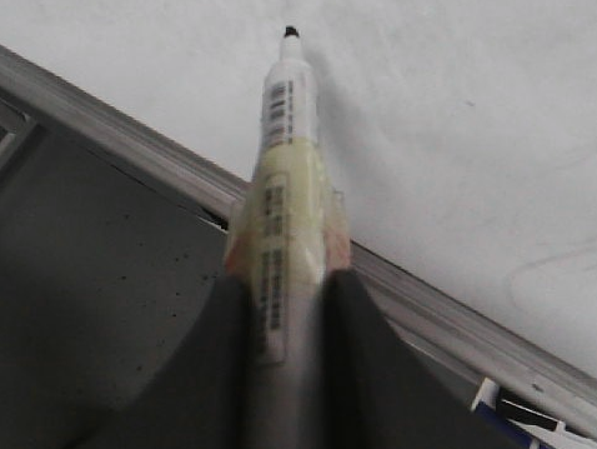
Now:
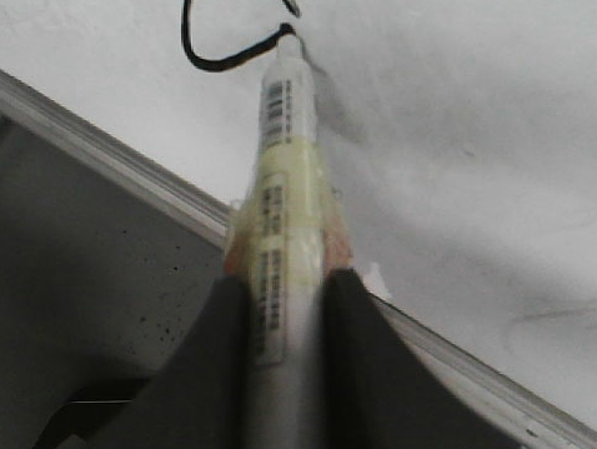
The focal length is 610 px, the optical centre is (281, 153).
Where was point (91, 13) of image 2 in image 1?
[124, 0]
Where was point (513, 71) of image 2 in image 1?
[508, 21]
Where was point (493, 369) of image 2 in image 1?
[498, 324]
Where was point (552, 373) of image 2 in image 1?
[554, 321]
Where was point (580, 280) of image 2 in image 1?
[575, 221]
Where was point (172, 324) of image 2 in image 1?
hidden
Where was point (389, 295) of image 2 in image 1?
[394, 256]
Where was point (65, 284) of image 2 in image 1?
[62, 331]
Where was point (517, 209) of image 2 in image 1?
[515, 155]
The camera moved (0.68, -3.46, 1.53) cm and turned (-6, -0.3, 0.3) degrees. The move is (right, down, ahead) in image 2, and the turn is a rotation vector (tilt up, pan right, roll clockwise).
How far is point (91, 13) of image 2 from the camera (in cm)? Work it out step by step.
Same point in image 1: (124, 0)
Lens distortion: small
Corrected for the turn = (124, 0) rotated by (6, 0.3, -0.3) degrees = (121, -69)
Parallax in y = -69 - 13 = -82 px
Pixels from centre = -69 - 153 = -222 px
Depth = (focal length × move down - pixels from centre × move ahead) / parallax = (610 × (-3.46) - (-222) × 1.53) / (-82) = (-2110.6 - (-339.66)) / (-82) = -1770.94 / (-82) = 21.6 cm
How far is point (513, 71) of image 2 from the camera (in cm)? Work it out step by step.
Same point in image 1: (508, 21)
Lens distortion: small
Corrected for the turn = (508, 21) rotated by (6, 0.3, -0.3) degrees = (517, -49)
Parallax in y = -49 - 71 = -120 px
Pixels from centre = -49 - 153 = -202 px
Depth = (focal length × move down - pixels from centre × move ahead) / parallax = (610 × (-3.46) - (-202) × 1.53) / (-120) = (-2110.6 - (-309.06)) / (-120) = -1801.54 / (-120) = 15.0 cm
